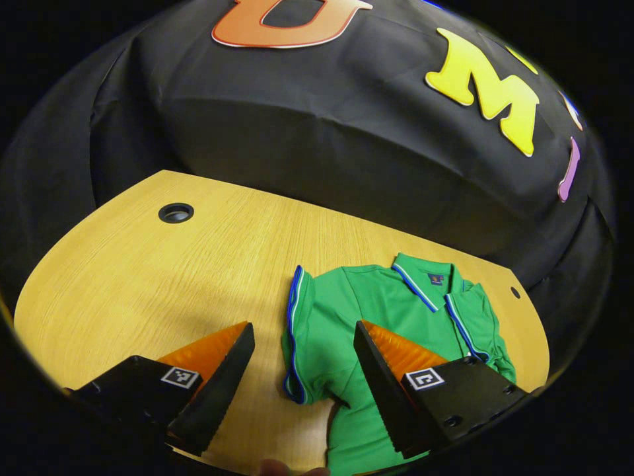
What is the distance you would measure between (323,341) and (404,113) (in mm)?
375

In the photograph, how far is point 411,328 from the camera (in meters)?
0.205

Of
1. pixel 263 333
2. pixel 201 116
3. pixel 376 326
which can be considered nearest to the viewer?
pixel 376 326

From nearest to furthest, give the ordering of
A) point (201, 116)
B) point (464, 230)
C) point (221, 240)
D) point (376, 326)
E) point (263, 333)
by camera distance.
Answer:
point (376, 326)
point (263, 333)
point (221, 240)
point (201, 116)
point (464, 230)

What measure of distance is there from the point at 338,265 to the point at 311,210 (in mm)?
142

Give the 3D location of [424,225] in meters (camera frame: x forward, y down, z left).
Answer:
(0.406, -0.032, -0.227)

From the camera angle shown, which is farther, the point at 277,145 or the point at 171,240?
the point at 277,145

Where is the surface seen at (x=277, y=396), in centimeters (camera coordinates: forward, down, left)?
(11.2, 13.2, 2.8)

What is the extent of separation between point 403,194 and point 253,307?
330 millimetres

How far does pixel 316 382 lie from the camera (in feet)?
0.424

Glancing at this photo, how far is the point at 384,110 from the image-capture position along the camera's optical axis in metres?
0.269

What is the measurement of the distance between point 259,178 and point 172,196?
0.513ft

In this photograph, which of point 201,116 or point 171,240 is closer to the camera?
point 171,240

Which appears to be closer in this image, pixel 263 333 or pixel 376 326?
pixel 376 326

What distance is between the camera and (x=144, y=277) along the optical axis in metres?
0.149

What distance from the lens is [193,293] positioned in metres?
0.162

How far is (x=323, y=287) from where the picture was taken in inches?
8.69

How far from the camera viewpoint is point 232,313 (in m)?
0.161

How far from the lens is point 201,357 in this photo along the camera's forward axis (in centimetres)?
8.2

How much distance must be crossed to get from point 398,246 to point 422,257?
5.4 cm

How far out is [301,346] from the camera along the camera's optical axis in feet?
0.500

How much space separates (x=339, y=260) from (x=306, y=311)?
11.2 cm

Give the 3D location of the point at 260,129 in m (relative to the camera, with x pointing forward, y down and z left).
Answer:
(0.294, -0.200, 0.090)
